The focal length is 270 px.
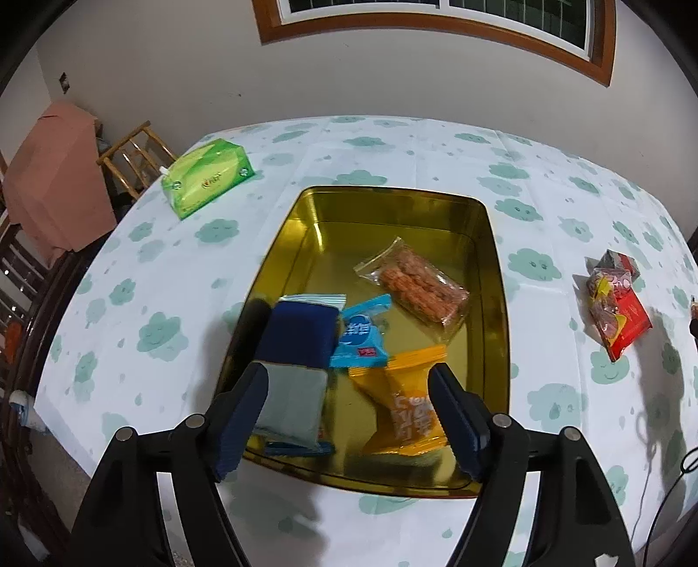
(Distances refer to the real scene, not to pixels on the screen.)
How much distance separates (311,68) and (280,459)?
1.283m

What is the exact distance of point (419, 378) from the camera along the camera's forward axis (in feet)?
0.522

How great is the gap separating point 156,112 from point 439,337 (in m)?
1.862

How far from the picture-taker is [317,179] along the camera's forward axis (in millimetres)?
340

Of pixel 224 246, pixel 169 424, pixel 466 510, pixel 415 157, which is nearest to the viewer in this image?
pixel 466 510

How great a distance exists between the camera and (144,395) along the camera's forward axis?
7.71 inches

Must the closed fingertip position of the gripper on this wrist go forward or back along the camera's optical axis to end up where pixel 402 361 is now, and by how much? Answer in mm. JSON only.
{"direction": "forward", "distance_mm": 39}

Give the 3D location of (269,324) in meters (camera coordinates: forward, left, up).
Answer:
(0.196, 0.059, -0.021)

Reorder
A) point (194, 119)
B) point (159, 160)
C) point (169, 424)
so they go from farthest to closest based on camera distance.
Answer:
point (159, 160) → point (194, 119) → point (169, 424)

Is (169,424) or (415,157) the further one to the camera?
(415,157)

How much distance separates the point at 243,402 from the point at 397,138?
1.494ft

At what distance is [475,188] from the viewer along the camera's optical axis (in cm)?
30.6

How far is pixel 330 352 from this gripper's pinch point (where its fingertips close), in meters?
0.055

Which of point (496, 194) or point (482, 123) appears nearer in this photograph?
point (496, 194)

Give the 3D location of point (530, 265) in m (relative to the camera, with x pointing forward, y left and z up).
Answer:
(0.232, -0.189, 0.032)

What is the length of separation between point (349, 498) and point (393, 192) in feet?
0.833

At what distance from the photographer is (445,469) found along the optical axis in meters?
0.149

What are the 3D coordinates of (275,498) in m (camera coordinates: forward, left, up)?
(0.148, 0.052, -0.145)

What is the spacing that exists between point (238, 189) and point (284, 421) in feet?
1.120

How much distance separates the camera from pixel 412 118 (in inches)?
17.82

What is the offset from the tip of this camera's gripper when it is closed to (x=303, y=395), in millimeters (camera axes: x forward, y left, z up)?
(24, 27, -26)

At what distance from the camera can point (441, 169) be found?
0.332 m

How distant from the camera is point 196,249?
29.3cm

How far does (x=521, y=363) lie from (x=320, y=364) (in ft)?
0.527

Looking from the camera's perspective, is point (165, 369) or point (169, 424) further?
point (165, 369)

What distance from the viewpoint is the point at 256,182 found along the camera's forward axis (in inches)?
14.05

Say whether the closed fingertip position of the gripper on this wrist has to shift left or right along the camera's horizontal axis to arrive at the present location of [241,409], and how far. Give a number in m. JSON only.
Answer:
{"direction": "left", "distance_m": 0.036}
